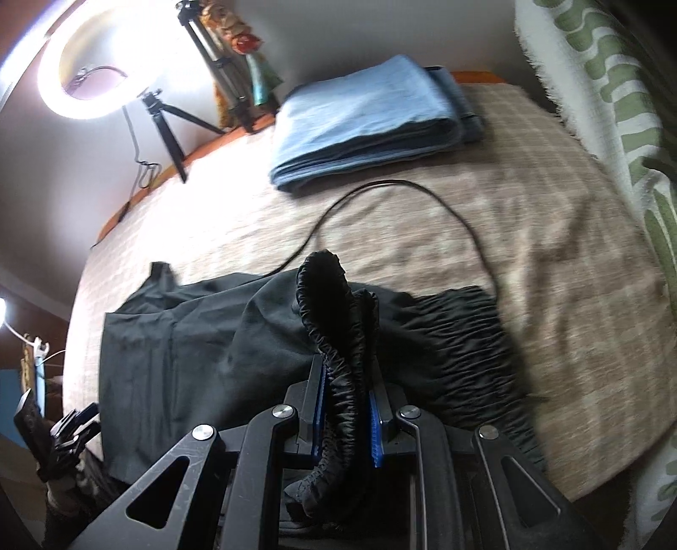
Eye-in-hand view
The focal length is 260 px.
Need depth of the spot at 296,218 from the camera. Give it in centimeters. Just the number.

26.4

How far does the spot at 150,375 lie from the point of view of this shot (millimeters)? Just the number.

199

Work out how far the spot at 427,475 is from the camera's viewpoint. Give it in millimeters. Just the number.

50

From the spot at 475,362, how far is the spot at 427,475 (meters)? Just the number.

0.103

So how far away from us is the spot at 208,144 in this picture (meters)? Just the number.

0.440

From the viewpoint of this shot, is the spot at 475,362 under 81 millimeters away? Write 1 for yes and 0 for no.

0

